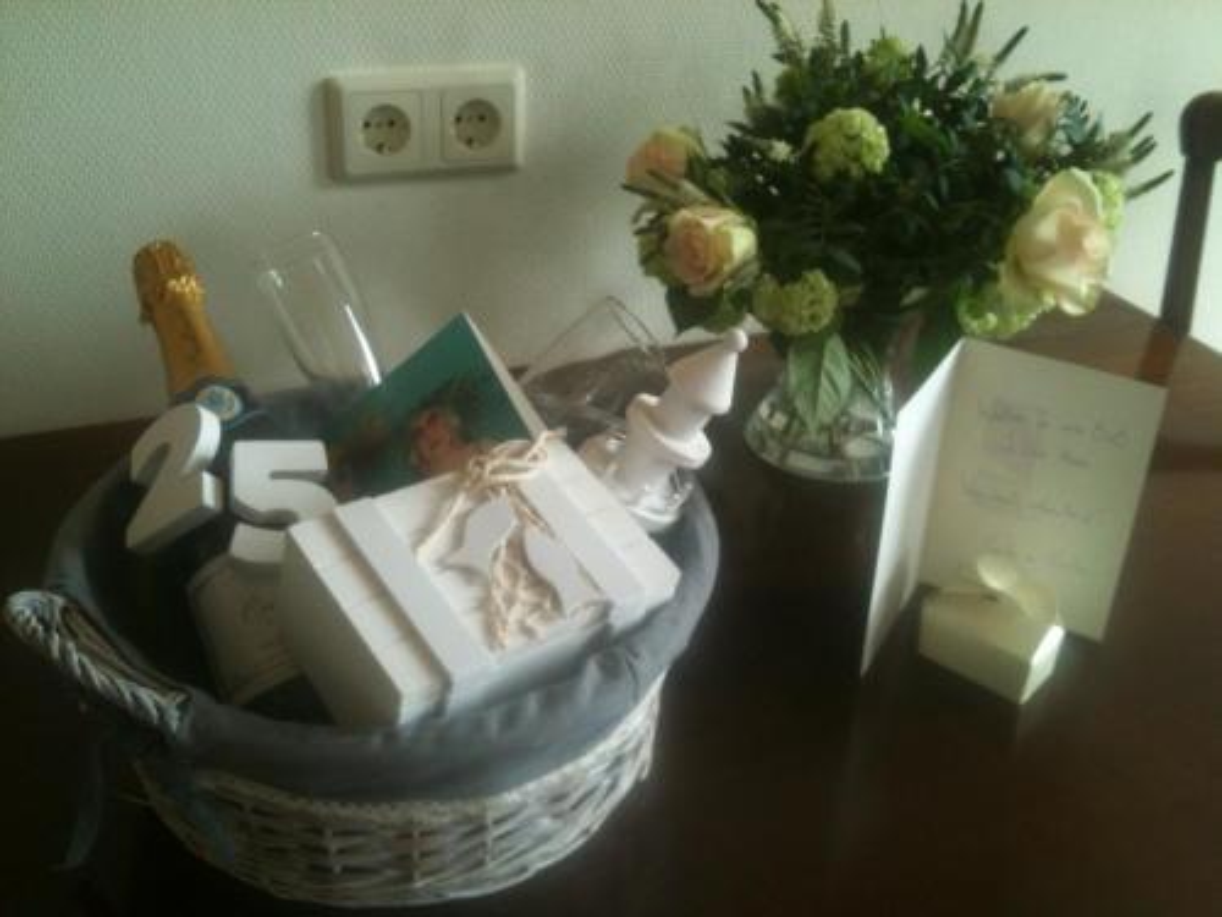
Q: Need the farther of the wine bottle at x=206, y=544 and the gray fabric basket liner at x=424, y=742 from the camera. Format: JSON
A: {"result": "wine bottle"}
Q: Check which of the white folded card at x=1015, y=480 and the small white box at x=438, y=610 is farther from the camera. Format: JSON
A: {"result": "white folded card"}
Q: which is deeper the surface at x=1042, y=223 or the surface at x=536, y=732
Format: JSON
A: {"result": "surface at x=1042, y=223"}
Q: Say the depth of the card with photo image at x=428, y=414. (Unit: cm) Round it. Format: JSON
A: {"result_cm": 115}
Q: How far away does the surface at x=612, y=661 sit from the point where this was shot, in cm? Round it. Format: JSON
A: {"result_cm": 96}
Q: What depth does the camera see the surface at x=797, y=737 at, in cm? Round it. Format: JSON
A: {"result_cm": 113}
